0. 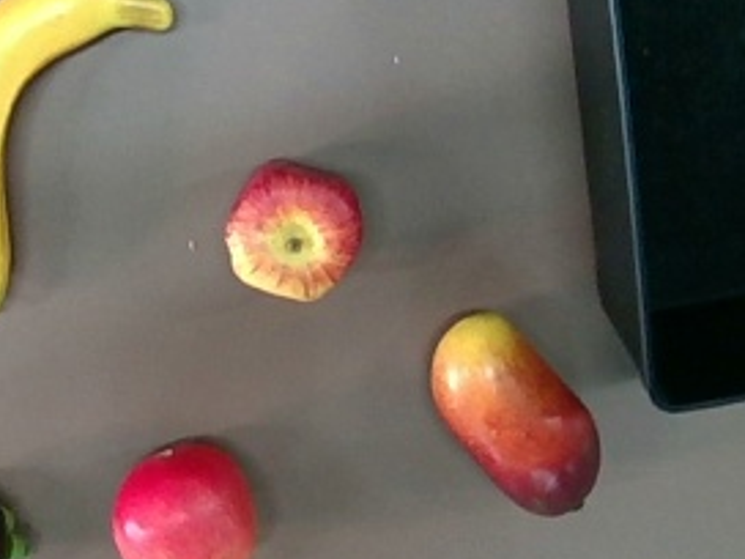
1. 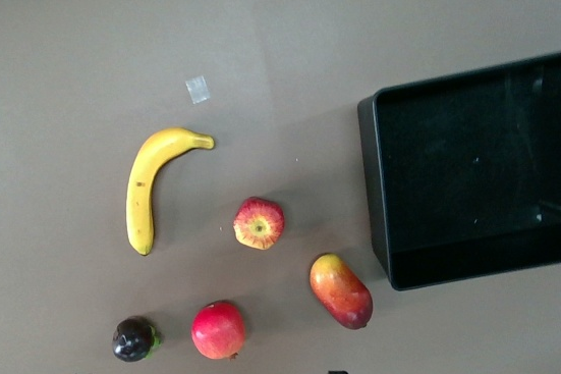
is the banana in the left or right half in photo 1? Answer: left
